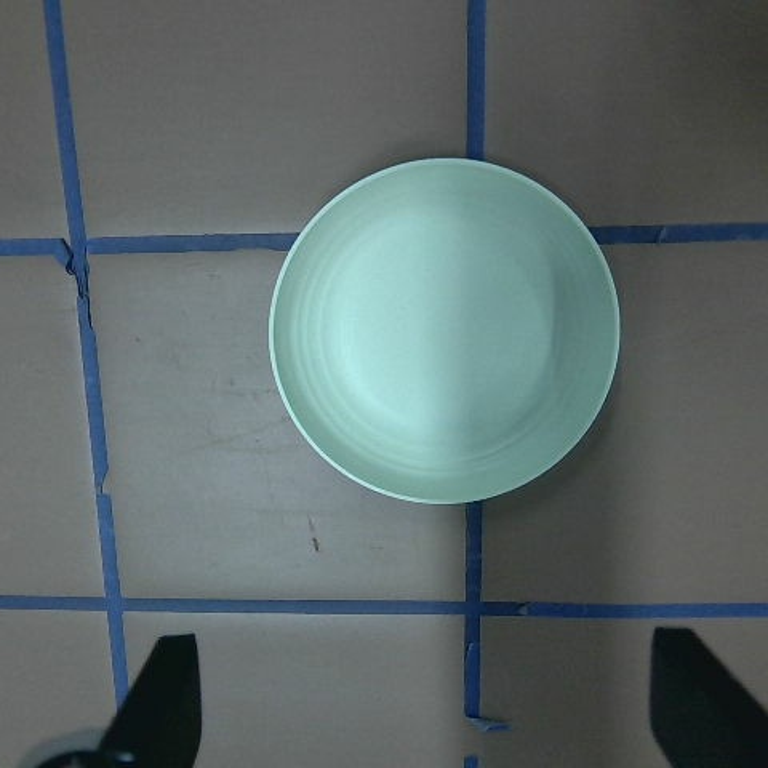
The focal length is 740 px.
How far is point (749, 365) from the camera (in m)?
0.446
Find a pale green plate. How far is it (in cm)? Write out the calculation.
Location: (445, 311)
Opposite edges: (269, 330), (618, 330)
Apparent size = 618 - 269 = 349 px
True size ≈ 20.0 cm
Depth = focal length × true size / apparent size = 740 × 20.0 / 349 = 42.4 cm
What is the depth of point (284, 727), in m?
0.519
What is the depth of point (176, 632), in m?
0.508
